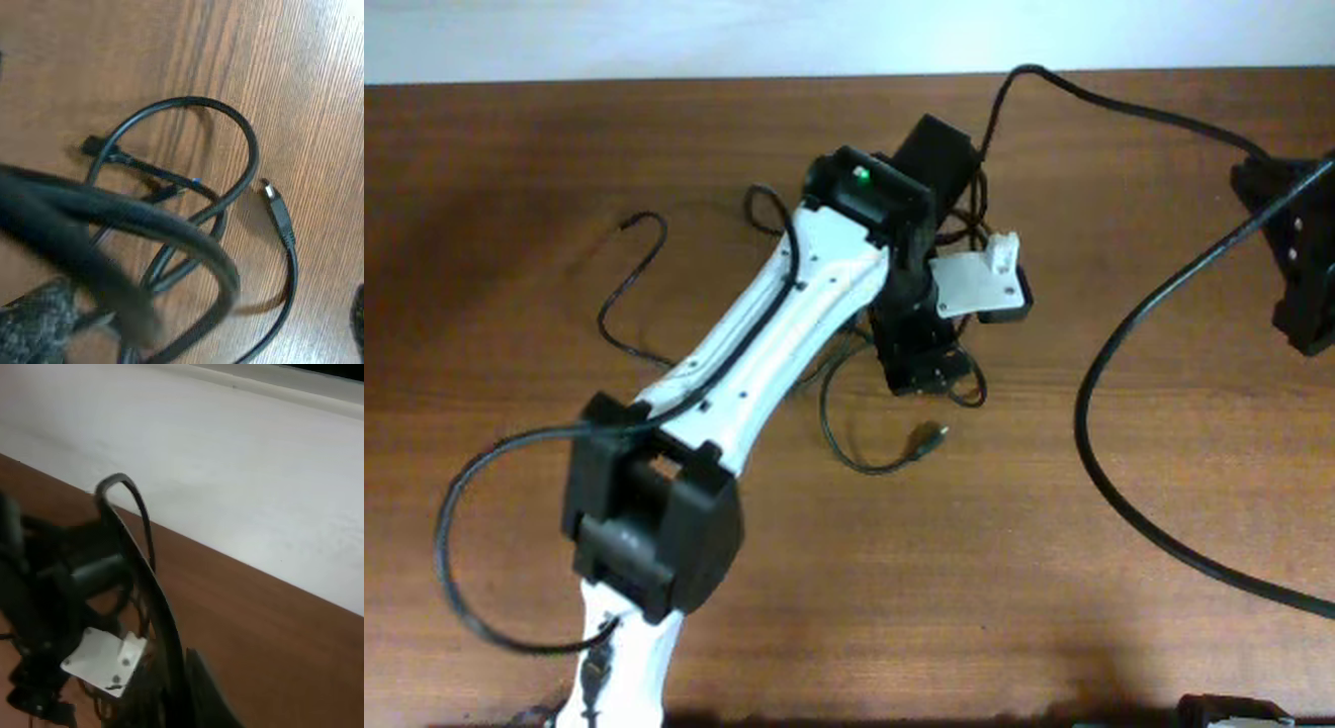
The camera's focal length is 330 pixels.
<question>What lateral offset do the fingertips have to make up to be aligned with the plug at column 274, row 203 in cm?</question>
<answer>I'd say 3.8 centimetres right.</answer>
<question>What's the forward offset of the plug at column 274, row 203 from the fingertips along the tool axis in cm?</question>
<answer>12.4 centimetres along the approach axis.</answer>
